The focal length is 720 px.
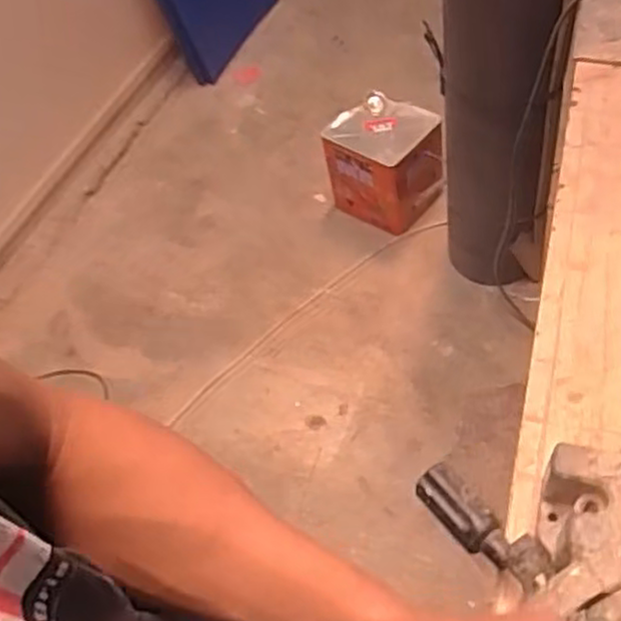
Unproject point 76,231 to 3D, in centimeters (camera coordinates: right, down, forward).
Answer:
(-55.1, -20.2, 199.1)

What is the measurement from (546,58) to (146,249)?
1.101 metres

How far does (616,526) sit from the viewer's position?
0.528 m

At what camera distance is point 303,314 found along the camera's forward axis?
175.7cm

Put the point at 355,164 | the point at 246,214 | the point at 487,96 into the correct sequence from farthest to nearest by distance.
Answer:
the point at 246,214
the point at 355,164
the point at 487,96

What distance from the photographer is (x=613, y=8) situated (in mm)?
1043

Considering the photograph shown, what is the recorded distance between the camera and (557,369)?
0.697m

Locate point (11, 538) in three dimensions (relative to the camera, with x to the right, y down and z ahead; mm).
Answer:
(-95, 76, 277)

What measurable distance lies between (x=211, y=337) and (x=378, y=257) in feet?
1.427

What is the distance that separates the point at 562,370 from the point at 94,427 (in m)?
0.462

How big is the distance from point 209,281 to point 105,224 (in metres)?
0.334

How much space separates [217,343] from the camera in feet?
5.749

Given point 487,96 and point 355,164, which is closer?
point 487,96

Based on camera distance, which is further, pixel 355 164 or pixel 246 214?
pixel 246 214

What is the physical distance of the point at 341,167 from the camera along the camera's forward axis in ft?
5.778

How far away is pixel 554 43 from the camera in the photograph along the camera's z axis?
1203mm

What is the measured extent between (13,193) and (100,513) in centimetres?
184.4

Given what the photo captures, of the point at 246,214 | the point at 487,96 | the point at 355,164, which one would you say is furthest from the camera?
the point at 246,214

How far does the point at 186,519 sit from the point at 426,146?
1.399 metres

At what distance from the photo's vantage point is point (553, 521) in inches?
23.47

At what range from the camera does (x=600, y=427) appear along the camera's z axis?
2.152 ft

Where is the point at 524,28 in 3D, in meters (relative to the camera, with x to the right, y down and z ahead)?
(0.392, -0.518, 1.246)
